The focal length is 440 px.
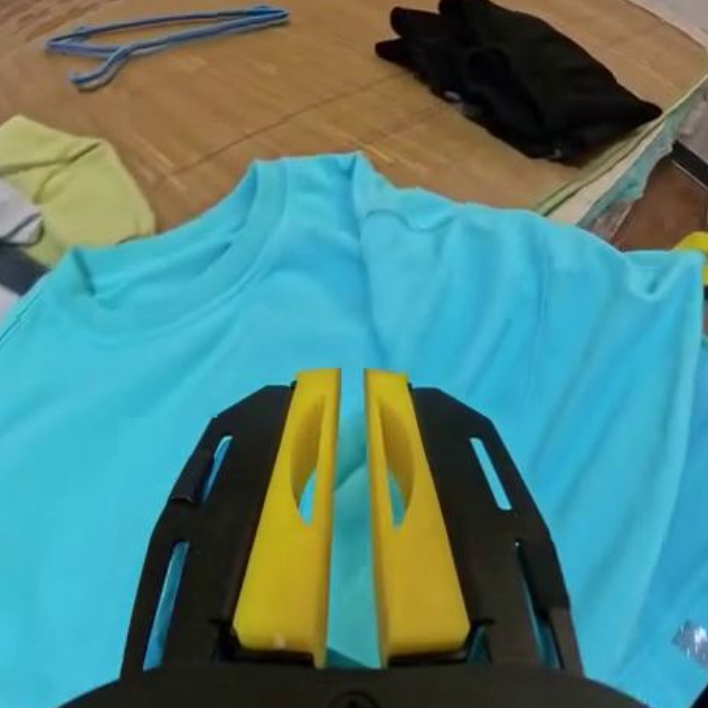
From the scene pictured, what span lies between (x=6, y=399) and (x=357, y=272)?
0.998 ft

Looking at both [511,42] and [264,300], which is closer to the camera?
[264,300]

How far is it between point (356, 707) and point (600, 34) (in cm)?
121.4

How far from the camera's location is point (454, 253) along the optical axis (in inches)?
14.24

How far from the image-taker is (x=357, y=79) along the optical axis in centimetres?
58.0

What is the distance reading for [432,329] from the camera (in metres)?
0.338

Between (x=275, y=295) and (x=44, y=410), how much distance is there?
0.684 feet

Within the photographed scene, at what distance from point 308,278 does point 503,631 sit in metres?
0.340

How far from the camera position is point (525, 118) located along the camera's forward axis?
1.570 ft

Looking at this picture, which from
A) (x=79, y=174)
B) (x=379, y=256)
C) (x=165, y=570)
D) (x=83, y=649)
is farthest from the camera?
(x=79, y=174)

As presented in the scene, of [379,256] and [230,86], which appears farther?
[230,86]

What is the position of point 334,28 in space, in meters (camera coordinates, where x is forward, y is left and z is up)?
(0.675, 0.040, 0.592)

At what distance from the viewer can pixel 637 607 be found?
22.9 cm

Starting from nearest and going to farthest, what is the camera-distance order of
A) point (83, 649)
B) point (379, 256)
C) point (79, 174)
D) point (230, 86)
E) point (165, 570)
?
point (165, 570) → point (83, 649) → point (379, 256) → point (79, 174) → point (230, 86)

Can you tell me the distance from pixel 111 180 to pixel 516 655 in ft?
1.868

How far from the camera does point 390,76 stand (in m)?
0.587

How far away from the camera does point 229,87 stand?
22.18 inches

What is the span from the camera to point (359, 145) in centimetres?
49.6

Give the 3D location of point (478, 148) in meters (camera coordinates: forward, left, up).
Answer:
(0.506, -0.155, 0.261)

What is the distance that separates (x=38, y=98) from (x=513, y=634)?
940 millimetres

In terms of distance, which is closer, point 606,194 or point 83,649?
point 83,649

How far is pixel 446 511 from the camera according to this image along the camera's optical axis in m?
0.079

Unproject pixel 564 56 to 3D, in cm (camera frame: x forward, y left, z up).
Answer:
(50.6, -29.7, 43.4)
